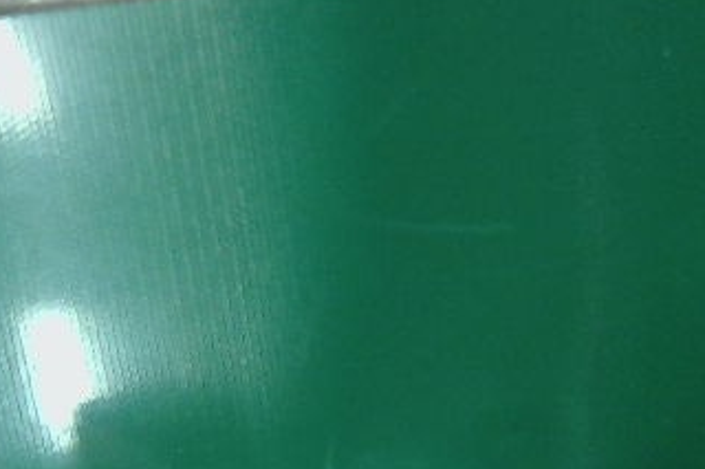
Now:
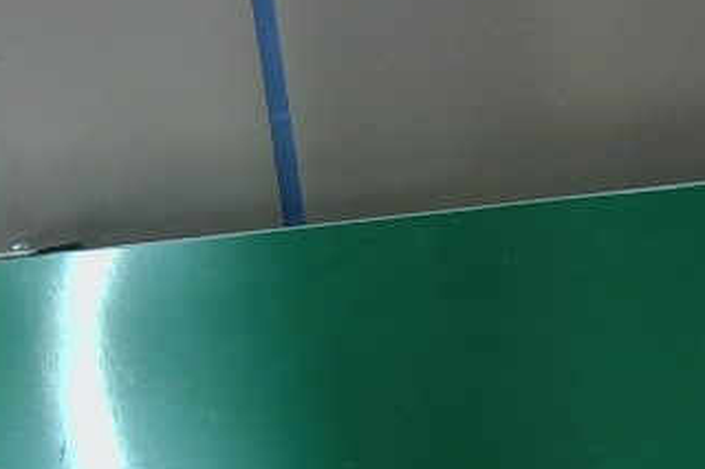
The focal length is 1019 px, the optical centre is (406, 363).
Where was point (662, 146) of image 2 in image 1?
out of view
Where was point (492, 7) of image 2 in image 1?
out of view
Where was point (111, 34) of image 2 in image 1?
out of view
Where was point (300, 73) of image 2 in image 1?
out of view
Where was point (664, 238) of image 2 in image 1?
out of view
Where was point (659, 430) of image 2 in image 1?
out of view
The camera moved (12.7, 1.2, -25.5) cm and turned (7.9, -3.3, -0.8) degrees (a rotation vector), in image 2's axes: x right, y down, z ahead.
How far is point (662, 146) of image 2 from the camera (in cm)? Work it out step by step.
Same point in image 1: out of view, so can't triangulate
Depth ~ 48.2 cm
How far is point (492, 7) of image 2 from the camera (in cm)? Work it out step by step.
Same point in image 1: out of view, so can't triangulate
Depth ~ 46.7 cm
